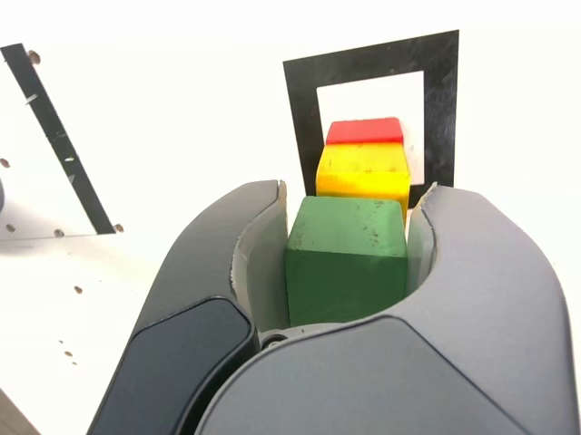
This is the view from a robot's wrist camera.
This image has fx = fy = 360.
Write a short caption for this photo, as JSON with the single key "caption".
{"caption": "A grey gripper around a row of coloured blocks on a white surface"}
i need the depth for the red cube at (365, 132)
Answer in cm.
19.4
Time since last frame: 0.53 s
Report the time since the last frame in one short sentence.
The time since the last frame is 0.53 s.
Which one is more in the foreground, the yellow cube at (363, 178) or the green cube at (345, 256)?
green cube
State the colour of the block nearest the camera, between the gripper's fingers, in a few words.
dark green
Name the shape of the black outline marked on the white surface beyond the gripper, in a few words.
a square frame
